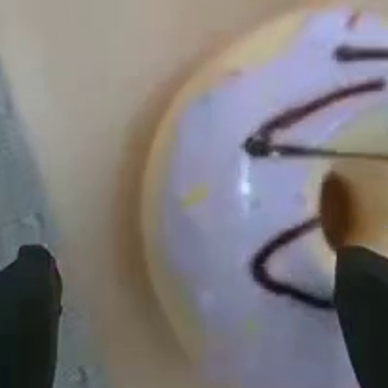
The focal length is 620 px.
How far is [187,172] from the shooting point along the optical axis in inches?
4.32

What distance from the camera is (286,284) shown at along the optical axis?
0.360 ft

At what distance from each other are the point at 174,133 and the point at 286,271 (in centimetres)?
3.2

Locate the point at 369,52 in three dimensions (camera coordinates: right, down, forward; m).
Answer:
(0.035, -0.029, 0.127)

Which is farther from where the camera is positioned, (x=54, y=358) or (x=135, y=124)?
(x=135, y=124)

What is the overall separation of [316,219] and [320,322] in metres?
0.018

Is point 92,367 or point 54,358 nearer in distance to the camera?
point 54,358

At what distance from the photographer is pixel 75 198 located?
12.2 cm

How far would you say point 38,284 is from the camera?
0.089 m

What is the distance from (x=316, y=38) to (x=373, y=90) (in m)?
0.016

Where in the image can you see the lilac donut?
[339,227]

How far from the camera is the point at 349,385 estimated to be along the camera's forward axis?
0.118 m

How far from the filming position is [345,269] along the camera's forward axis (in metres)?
0.106

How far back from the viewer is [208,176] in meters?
0.109

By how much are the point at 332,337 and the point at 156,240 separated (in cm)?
3.6

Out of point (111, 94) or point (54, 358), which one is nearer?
point (54, 358)

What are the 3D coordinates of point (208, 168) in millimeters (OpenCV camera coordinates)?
(2, -5, 109)

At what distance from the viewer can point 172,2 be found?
0.133 meters
